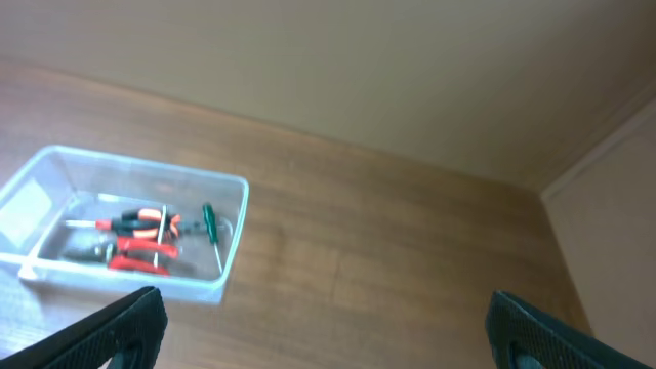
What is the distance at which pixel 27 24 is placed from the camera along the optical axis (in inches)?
26.35

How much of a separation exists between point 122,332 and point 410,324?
53.4 centimetres

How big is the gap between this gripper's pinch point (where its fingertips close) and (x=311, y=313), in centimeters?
45.5

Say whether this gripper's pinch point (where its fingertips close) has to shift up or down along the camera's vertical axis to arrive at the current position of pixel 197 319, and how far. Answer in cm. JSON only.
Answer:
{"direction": "down", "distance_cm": 16.2}

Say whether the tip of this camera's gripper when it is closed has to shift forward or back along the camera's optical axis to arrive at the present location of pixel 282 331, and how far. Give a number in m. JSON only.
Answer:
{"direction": "forward", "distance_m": 0.396}

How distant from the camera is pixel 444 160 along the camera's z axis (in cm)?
78.4

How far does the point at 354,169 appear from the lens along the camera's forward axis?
0.74m

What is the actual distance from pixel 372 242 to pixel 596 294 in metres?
0.43

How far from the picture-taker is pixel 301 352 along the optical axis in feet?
1.57

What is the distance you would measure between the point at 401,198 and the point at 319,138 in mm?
233

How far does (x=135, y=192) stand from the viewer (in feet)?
1.83

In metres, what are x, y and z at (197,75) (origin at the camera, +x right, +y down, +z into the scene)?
(-0.271, -0.229, 0.704)

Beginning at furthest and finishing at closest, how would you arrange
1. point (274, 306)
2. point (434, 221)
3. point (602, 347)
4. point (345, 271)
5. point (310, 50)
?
1. point (434, 221)
2. point (310, 50)
3. point (345, 271)
4. point (274, 306)
5. point (602, 347)

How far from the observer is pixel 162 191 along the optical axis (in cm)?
55.3

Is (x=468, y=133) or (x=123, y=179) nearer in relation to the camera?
(x=123, y=179)

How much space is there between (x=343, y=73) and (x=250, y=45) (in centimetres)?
18.8

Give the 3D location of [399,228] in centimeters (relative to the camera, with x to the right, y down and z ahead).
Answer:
(14.7, 8.9, 66.0)

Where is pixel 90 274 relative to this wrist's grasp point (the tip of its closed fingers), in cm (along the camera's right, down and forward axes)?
(-29.3, 7.9, 31.8)

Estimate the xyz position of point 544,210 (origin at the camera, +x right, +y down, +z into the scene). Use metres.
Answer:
(0.521, 0.065, 0.782)

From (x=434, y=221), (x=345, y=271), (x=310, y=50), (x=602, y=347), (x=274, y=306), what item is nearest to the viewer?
(x=602, y=347)

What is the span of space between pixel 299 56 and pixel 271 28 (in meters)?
0.07

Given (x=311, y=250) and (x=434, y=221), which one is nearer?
(x=311, y=250)

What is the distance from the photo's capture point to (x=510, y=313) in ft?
0.27

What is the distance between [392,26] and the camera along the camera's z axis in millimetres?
576

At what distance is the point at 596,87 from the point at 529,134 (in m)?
0.14

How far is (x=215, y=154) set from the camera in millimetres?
686
